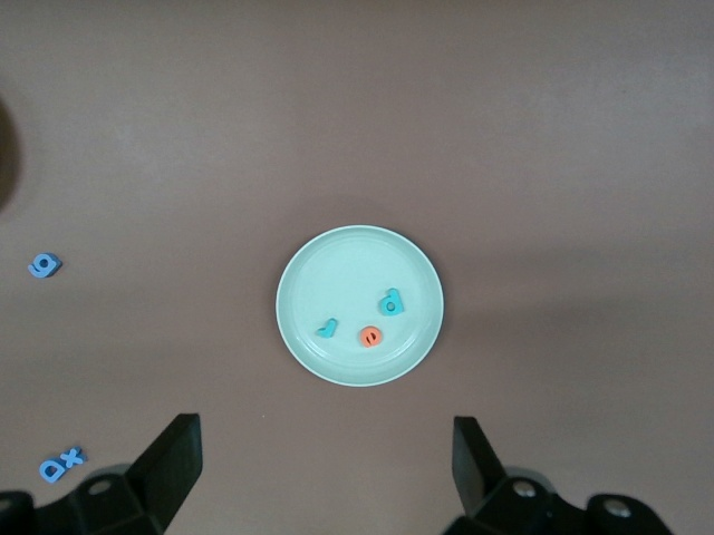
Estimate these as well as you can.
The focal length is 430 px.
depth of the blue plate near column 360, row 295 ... 52.9 cm
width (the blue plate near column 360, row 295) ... 19.6 cm
